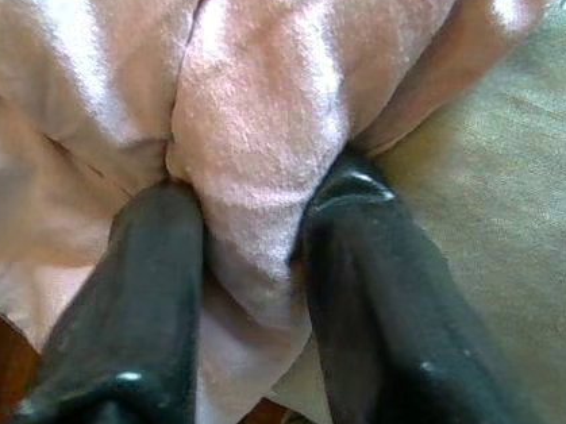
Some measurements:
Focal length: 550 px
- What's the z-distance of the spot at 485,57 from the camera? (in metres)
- Around 0.083 metres.
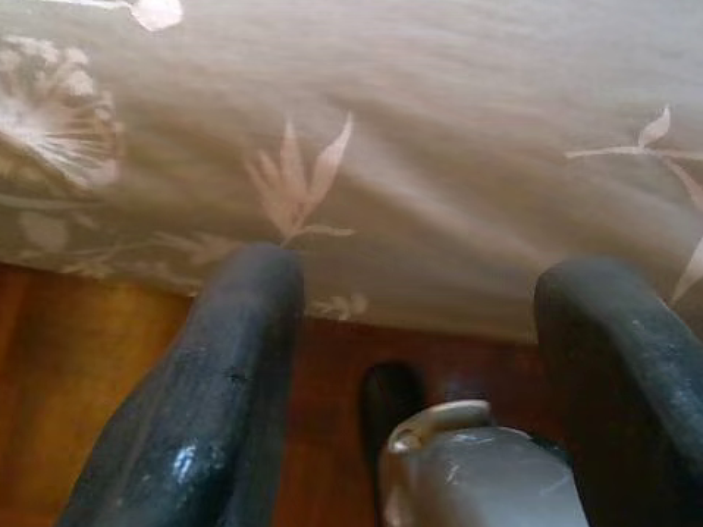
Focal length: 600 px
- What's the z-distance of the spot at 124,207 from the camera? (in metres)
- Around 0.293 metres.
